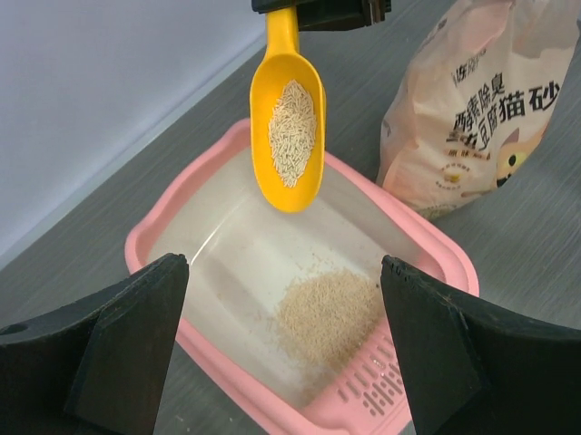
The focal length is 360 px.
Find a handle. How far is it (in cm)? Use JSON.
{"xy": [281, 22], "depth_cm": 27.3}
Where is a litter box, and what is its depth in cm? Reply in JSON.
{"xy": [245, 248], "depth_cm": 51.4}
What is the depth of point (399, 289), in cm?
12.4
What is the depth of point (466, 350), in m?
0.079
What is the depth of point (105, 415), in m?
0.083
